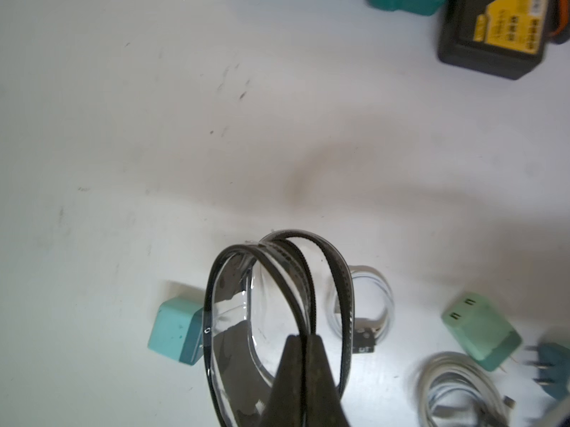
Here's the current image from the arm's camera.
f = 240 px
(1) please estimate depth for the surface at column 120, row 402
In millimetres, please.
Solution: Roughly 239 millimetres
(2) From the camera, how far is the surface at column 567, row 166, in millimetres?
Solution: Roughly 209 millimetres
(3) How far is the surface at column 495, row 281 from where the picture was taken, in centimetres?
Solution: Roughly 21.0 centimetres
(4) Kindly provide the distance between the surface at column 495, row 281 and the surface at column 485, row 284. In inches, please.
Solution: Roughly 0.4 inches
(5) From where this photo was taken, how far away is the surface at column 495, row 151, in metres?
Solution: Roughly 0.217 metres
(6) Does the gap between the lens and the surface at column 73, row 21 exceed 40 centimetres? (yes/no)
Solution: No
